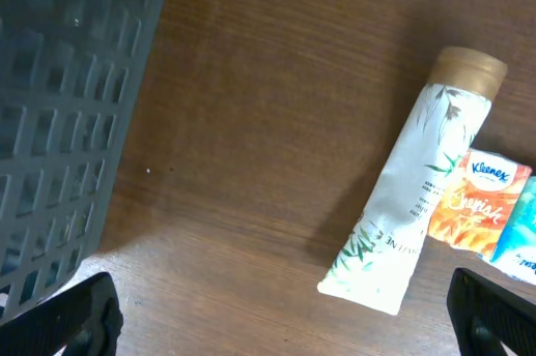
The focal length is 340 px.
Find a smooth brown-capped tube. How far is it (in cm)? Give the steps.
Position in the image: (467, 69)
Opposite edges: (435, 61), (502, 80)
Apparent size = √((502 − 435)² + (80 − 61)²) = 70 px
True size ≈ 4.9 cm
Distance = focal length × true size / apparent size = 340 × 4.9 / 70 = 23.8 cm
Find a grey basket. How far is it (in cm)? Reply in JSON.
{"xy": [52, 39], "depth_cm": 17.3}
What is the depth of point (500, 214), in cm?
25.2
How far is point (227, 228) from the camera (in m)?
0.303
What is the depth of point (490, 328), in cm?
7.7
